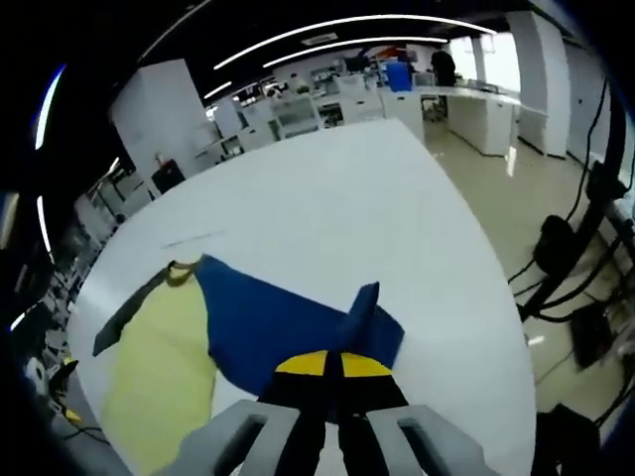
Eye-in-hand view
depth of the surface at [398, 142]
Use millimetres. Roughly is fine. 503 mm
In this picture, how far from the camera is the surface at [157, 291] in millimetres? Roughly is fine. 334 mm
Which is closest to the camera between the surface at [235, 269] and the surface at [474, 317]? the surface at [474, 317]
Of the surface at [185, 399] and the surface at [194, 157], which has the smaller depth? the surface at [185, 399]
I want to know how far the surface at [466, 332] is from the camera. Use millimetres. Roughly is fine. 164 mm
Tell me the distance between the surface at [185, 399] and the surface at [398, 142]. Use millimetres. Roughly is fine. 706 mm
